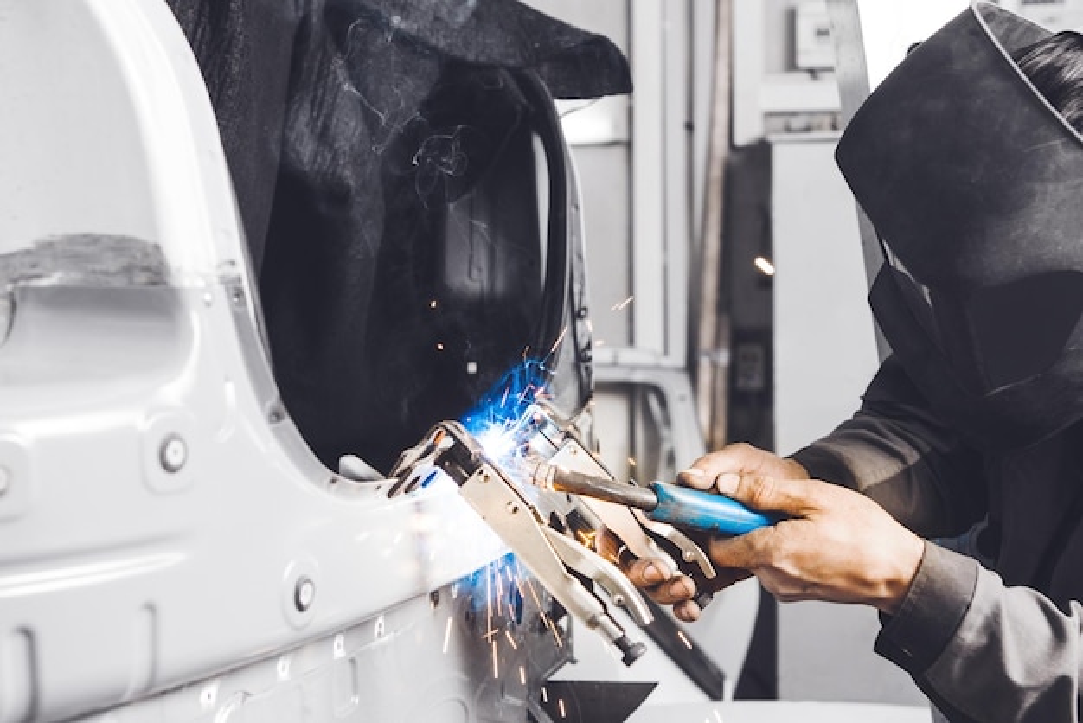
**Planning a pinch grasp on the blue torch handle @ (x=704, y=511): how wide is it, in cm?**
3.0 cm

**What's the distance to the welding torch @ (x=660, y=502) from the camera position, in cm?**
121.1 cm

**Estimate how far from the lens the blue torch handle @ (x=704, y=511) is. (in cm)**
124.2 cm

